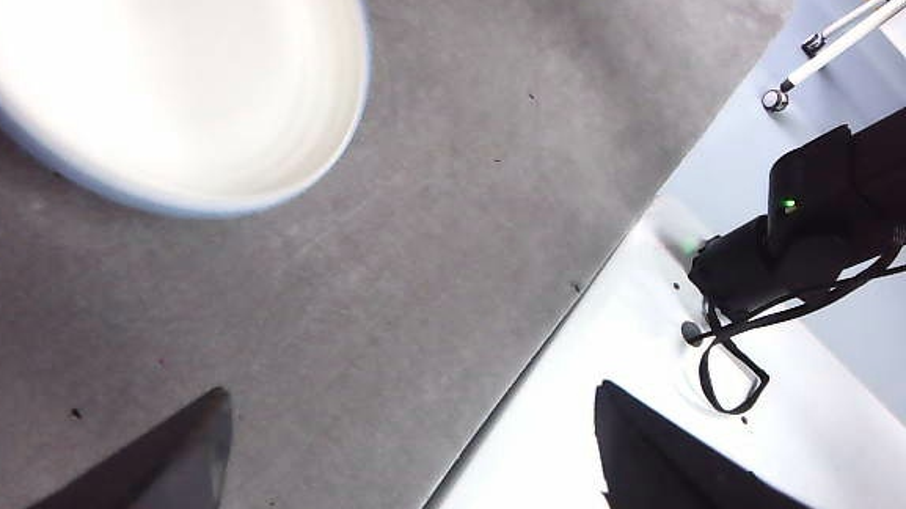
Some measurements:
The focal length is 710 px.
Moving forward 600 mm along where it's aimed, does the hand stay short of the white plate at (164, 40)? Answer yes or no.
No
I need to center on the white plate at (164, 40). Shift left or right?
Left
